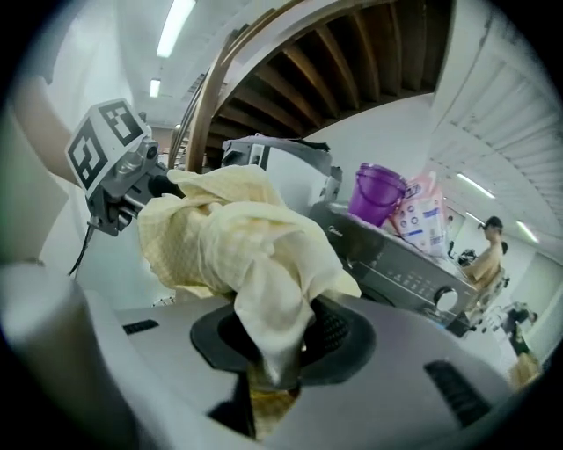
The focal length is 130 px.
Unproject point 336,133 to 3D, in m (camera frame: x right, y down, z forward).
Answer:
(0.671, -1.184, 1.497)

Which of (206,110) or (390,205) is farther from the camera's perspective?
(206,110)

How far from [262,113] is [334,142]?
98.2 centimetres

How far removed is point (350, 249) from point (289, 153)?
0.490 m

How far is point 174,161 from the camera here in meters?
2.181

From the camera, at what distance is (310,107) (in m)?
1.265

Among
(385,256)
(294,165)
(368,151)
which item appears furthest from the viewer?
(368,151)

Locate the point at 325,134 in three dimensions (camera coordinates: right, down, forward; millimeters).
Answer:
(550, -1201, 1582)

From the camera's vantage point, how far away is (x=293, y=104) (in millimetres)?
1107

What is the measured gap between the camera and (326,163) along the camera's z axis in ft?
2.309

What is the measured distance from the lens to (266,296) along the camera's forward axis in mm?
79

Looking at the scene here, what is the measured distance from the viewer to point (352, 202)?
424 mm

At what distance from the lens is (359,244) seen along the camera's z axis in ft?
1.093

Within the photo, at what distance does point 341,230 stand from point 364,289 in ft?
0.618

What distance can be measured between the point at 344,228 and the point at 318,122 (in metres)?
1.785

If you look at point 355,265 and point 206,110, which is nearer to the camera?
point 355,265

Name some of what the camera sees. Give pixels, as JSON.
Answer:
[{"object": "cloth", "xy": [247, 256]}]

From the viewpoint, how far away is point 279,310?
0.253 ft
